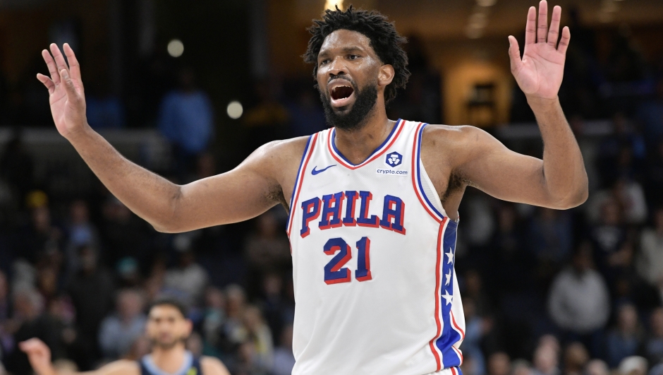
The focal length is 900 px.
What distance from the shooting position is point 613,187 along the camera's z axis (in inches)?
559

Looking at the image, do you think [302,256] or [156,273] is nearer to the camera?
[302,256]

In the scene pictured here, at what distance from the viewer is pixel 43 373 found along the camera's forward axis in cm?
654

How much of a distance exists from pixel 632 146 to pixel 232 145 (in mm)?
7088

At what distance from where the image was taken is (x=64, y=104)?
3797 mm

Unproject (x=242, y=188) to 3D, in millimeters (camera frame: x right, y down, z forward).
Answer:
(-413, 7, 4148)

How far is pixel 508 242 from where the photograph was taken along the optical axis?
13469mm

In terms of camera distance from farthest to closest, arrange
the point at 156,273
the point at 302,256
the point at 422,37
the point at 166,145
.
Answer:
the point at 422,37
the point at 166,145
the point at 156,273
the point at 302,256

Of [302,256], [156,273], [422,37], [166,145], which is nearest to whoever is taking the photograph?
[302,256]

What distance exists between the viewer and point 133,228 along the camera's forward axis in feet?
41.7

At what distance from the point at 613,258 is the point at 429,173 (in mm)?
10135

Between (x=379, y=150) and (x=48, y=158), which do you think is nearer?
(x=379, y=150)

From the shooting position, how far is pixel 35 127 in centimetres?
1505

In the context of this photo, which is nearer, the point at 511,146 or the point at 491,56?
the point at 511,146

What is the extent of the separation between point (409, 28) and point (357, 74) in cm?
1755

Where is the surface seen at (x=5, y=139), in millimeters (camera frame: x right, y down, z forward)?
(-5185, -762, 14234)

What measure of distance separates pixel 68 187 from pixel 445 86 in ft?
34.6

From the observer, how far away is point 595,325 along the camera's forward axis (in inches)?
506

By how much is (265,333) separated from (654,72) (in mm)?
10377

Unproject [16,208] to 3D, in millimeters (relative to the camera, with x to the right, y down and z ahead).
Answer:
(-4596, 309, 13070)

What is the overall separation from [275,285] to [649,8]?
12.5m

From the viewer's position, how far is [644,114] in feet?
49.7

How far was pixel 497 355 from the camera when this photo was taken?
11.2 meters
